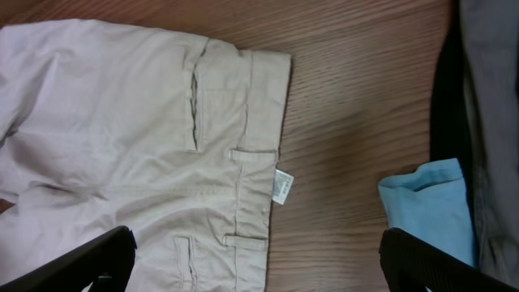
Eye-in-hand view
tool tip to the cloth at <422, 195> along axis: 144 millimeters.
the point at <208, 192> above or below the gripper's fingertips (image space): Above.
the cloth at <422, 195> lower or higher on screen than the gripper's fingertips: Higher.
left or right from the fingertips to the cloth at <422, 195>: Right.
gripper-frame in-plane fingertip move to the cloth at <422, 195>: Right: 163 millimeters; down: 82 millimeters.
